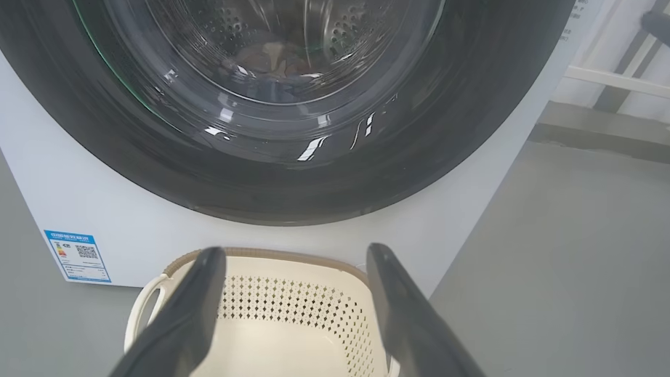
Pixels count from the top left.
Query: which one is more distant the spot at pixel 96,370 or the door at 59,71
Answer in a sentence.
Result: Of the spot at pixel 96,370 and the door at 59,71, the more remote from the camera is the spot at pixel 96,370.
Query: Camera-wise, the spot at pixel 551,133 or the spot at pixel 256,339, which is closer? Answer in a sentence.
Result: Comparing how far the spot at pixel 551,133 and the spot at pixel 256,339 are from the camera, the nearer is the spot at pixel 256,339.
Query: Check whether the distance from the camera to the spot at pixel 362,174 is below 900 mm. Return a boolean.
Result: true
Query: Do you think the spot at pixel 82,41 or the spot at pixel 500,134 is closer to the camera? Answer in a sentence.
Result: Looking at the spot at pixel 82,41 and the spot at pixel 500,134, what sits nearer the lens is the spot at pixel 82,41.
Query: How far back from the lens is the spot at pixel 300,175? Answer in a sentence.
Result: The estimated depth of the spot at pixel 300,175 from the camera is 369 mm.
